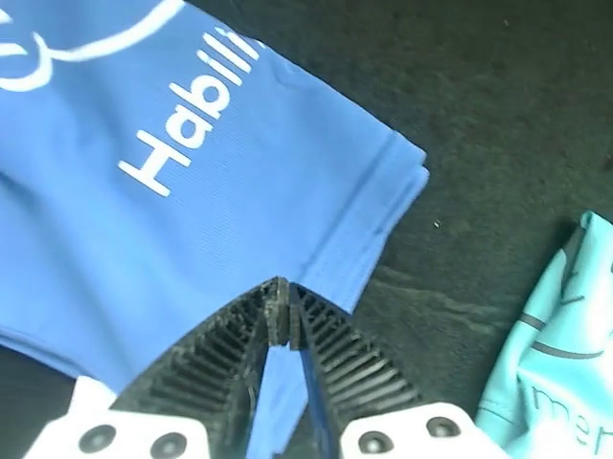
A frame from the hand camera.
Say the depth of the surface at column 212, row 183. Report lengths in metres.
0.194

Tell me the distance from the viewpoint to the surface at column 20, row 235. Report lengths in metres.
0.180

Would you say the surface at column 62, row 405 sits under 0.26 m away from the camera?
Yep

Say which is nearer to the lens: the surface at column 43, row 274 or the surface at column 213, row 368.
surface at column 213, row 368

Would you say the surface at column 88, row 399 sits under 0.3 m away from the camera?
Yep

